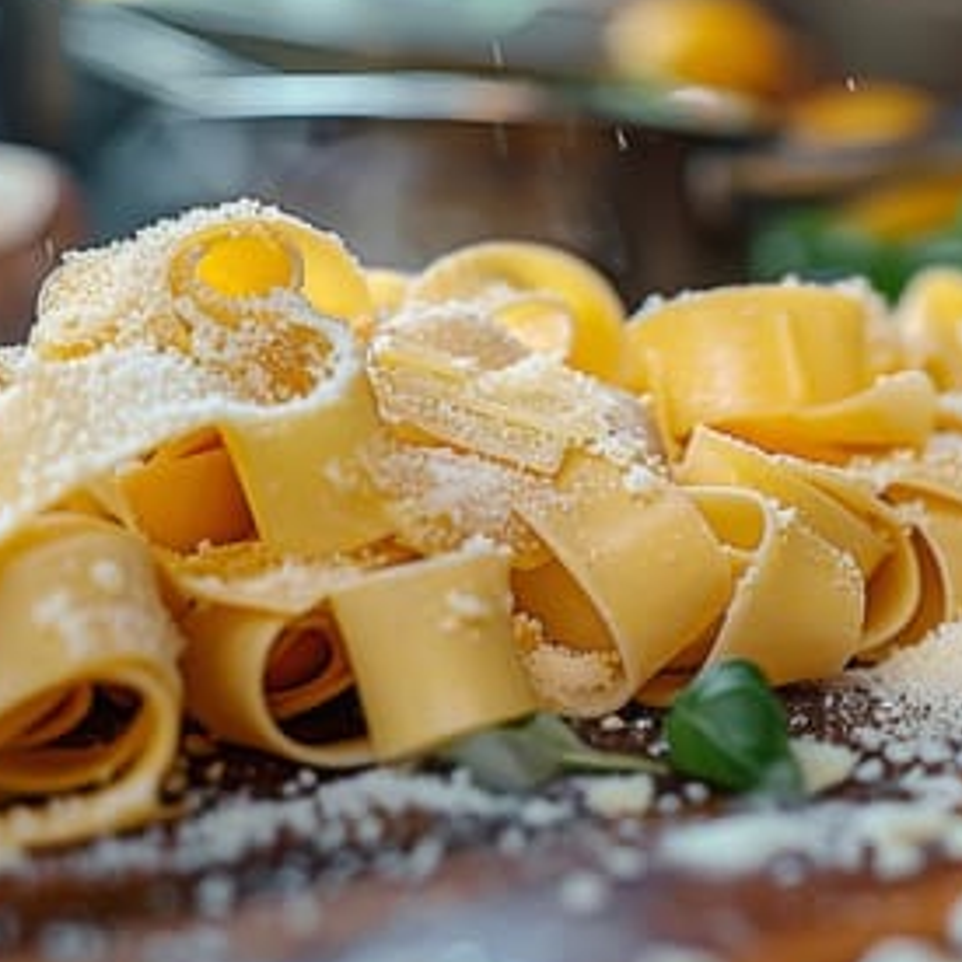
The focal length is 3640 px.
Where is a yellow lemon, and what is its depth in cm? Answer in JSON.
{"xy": [701, 40], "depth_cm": 124.1}
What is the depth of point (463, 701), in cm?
48.9
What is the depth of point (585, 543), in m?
0.519
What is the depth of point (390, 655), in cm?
49.1
